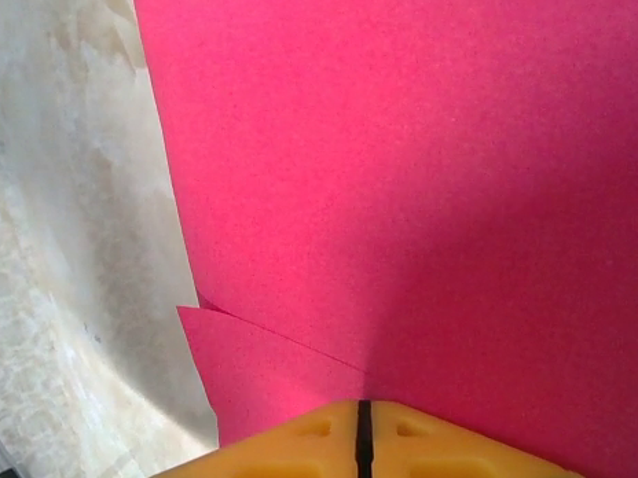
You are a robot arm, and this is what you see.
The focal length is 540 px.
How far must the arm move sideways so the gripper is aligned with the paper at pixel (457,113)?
My estimate is 11 mm right.
